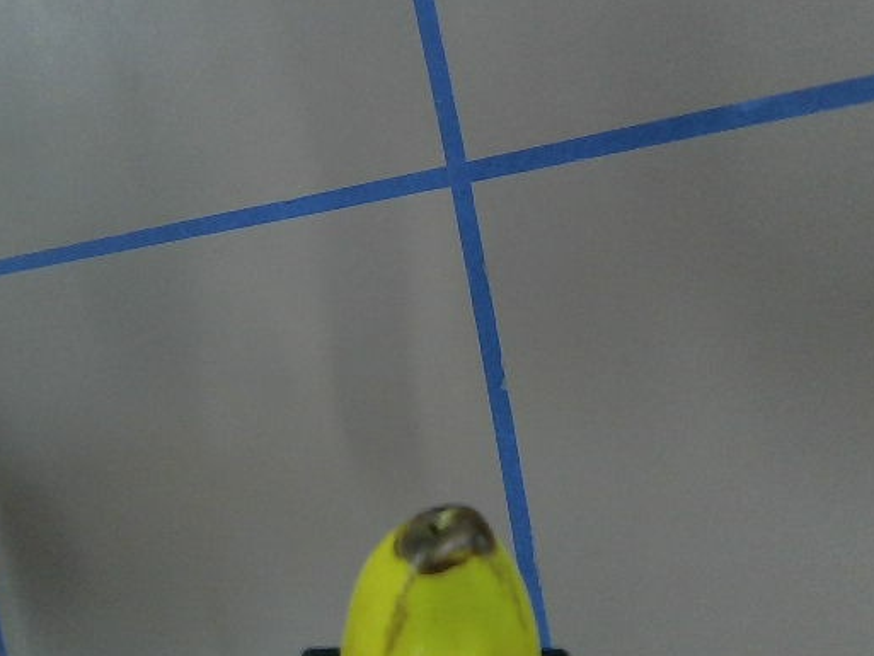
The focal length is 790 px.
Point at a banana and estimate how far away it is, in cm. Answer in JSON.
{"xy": [440, 598], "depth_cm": 12.5}
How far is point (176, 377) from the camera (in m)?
0.46
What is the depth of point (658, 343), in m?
0.35
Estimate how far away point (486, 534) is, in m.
0.13
